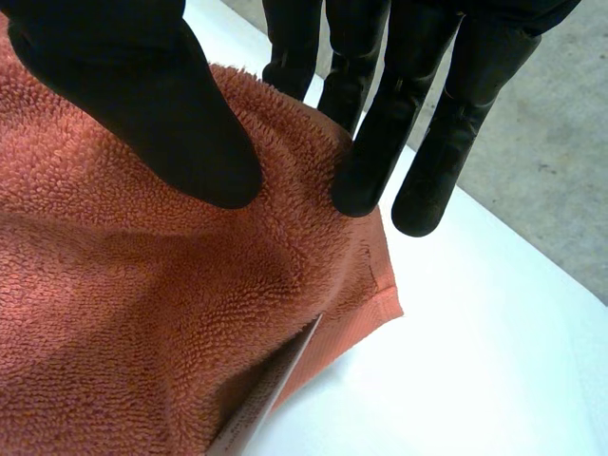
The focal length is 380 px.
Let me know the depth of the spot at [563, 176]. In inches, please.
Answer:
18 inches.
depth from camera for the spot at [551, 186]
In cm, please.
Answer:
47 centimeters.
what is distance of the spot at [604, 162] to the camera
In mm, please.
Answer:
429 millimeters.
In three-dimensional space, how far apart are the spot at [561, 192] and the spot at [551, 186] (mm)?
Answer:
14 millimeters.
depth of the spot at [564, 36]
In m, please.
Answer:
0.40 meters.
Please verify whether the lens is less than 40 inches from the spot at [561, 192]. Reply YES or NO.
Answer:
YES.
